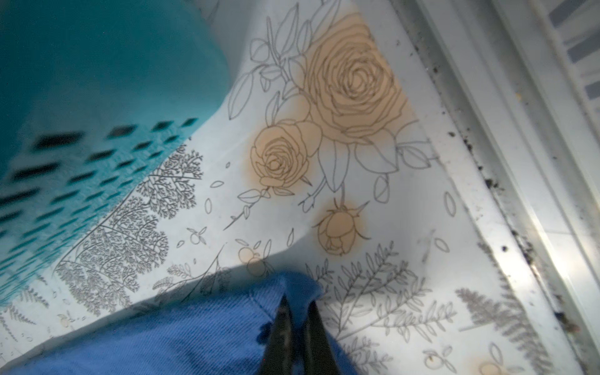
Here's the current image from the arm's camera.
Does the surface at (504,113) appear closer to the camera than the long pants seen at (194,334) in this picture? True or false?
true
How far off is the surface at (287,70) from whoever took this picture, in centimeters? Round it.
9 cm
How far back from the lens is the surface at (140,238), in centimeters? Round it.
12 cm
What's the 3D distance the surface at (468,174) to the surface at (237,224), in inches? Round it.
4 in
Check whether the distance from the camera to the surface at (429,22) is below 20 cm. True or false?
true
